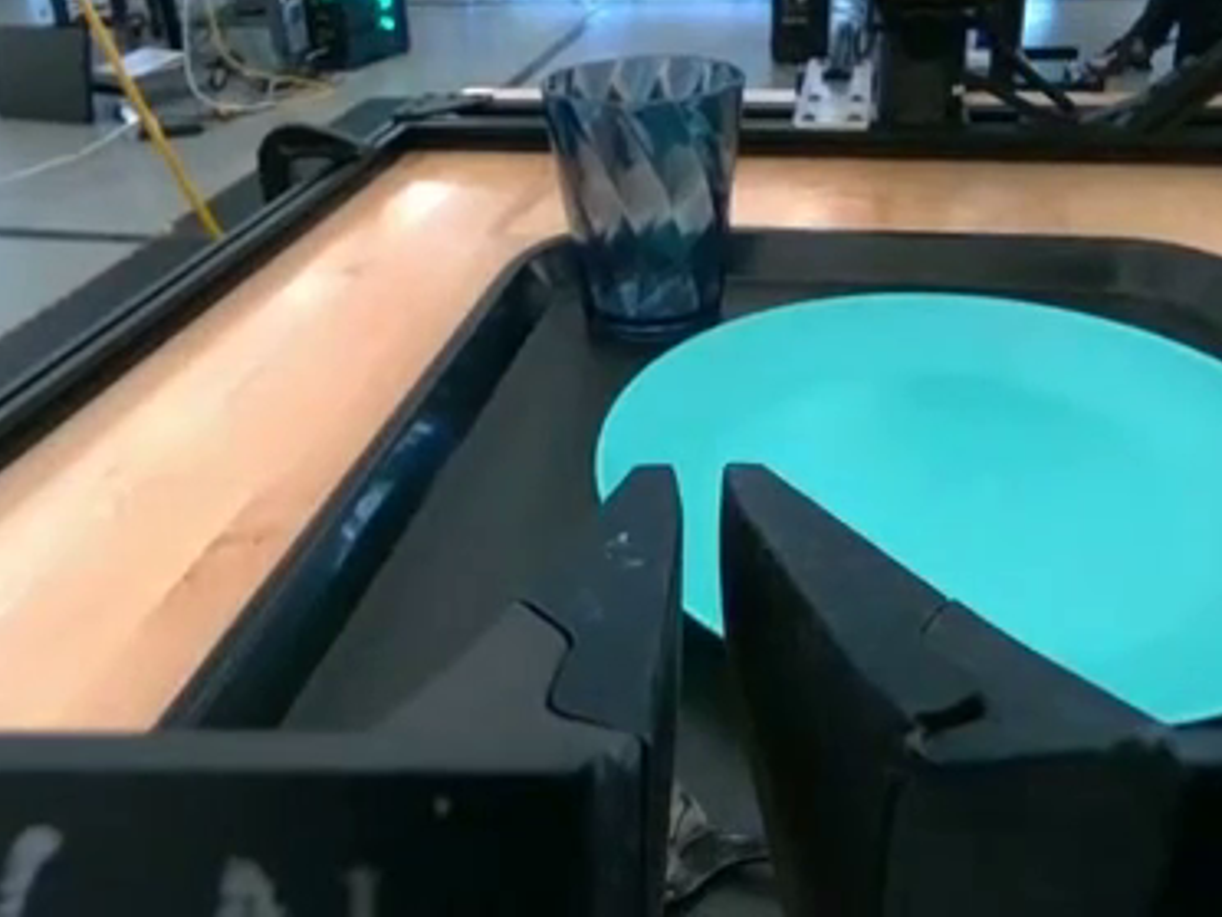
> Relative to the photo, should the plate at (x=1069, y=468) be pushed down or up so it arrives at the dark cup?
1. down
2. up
2.
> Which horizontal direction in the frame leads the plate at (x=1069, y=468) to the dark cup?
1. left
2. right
1.
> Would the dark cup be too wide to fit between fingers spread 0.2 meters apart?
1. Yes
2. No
2.
